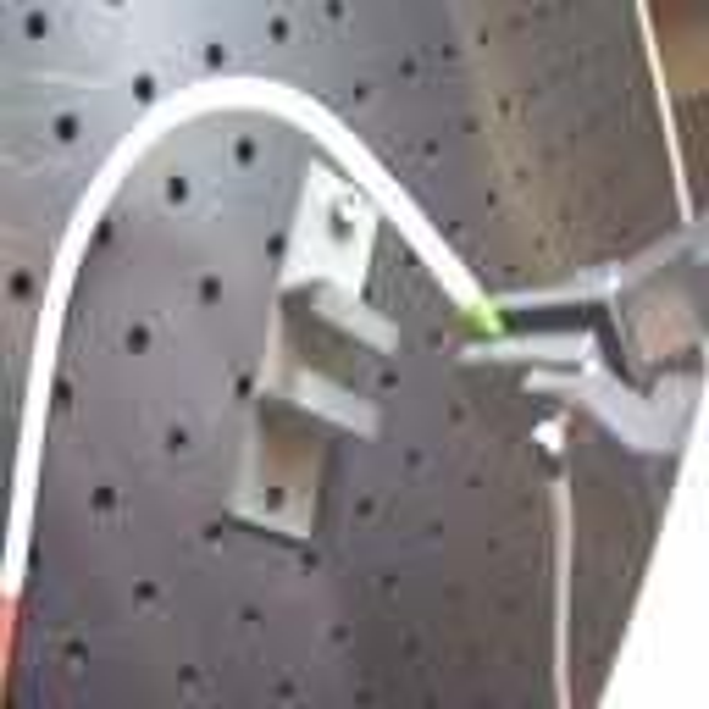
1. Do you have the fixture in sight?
yep
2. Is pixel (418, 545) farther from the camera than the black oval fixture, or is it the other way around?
can't see any black oval fixture
